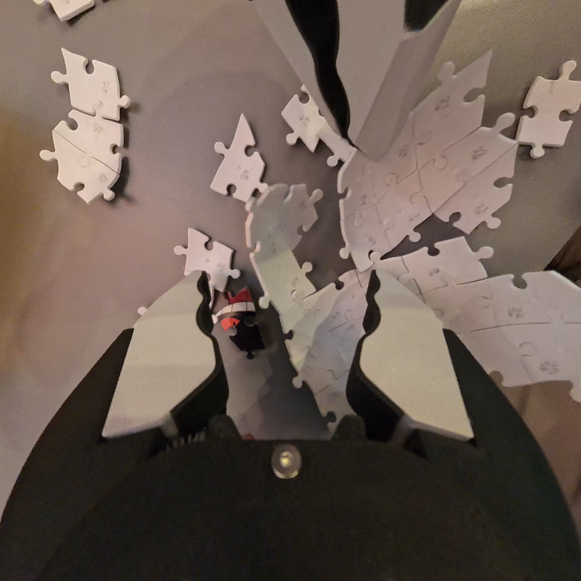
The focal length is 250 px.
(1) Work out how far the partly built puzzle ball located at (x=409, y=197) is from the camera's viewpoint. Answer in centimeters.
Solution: It's 12.8 cm away.
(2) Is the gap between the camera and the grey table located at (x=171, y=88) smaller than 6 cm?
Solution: no
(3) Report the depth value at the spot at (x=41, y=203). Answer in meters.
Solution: Approximately 0.146 m.
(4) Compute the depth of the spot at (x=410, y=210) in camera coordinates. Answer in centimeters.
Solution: About 13.2 cm from the camera.
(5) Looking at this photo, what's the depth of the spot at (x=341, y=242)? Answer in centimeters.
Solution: Its depth is about 14.3 cm.
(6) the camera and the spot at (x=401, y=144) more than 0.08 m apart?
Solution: yes
